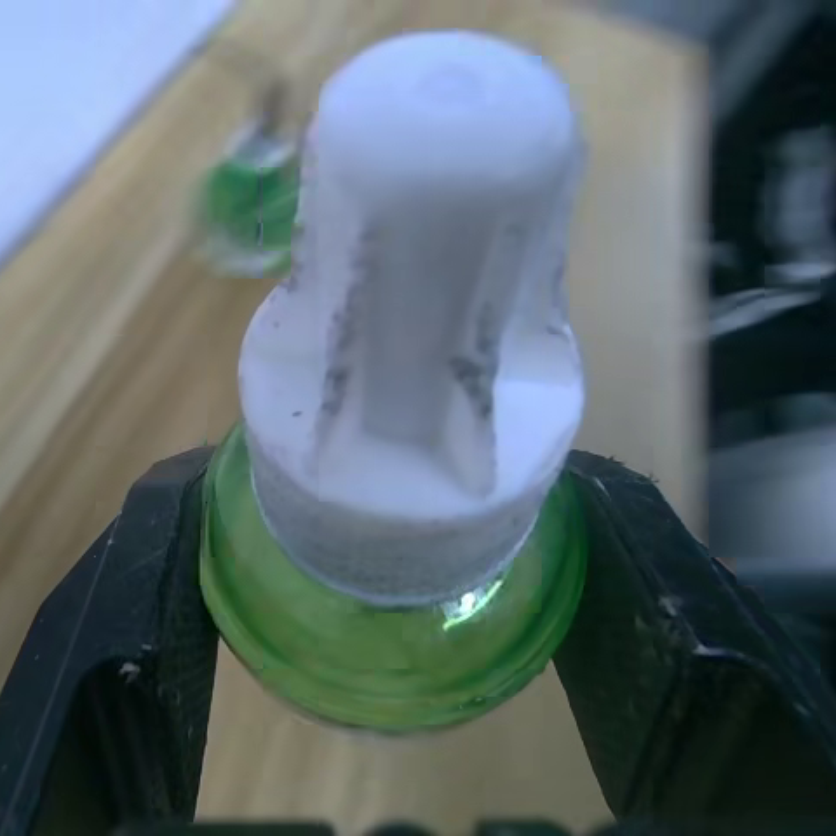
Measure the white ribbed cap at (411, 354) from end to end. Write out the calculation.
Real span ≈ 4.8 cm
Edge pixels: (409, 35), (413, 605)
Apparent span = sqrt((413 - 409)^2 + (605 - 35)^2) = 570 px
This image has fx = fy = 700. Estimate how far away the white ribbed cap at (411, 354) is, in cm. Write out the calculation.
Depth = focal length * real span / apparent span = 700 * 4.8 / 570 = 5.9 cm
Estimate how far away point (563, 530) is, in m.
0.072
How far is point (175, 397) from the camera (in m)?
0.260
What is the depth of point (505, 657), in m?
0.066
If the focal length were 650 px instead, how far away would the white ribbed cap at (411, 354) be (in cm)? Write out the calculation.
Depth = focal length * real span / apparent span = 650 * 4.8 / 570 = 5.5 cm
